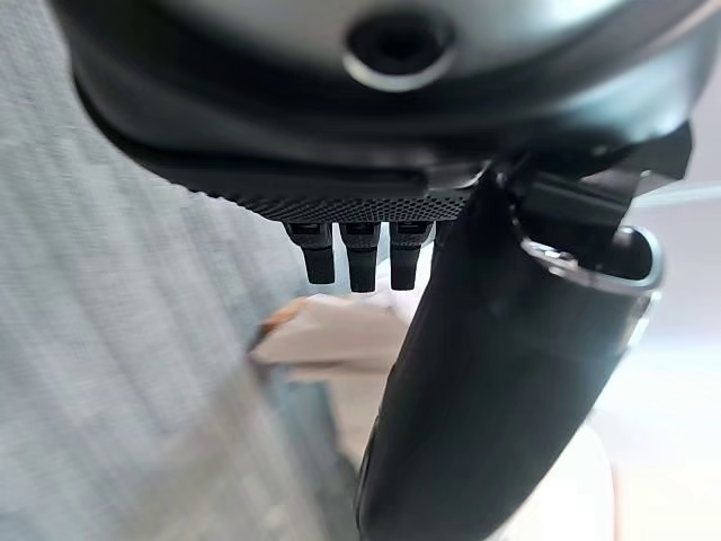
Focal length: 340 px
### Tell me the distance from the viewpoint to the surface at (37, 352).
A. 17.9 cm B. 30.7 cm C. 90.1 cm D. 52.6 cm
D

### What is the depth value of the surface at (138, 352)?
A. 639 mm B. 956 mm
A

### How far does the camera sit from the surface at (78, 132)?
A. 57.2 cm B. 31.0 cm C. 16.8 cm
A

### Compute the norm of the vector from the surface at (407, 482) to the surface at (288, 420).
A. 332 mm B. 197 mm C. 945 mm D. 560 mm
C

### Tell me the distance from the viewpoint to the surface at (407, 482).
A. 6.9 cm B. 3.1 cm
A

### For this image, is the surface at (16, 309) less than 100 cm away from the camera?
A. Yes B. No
A

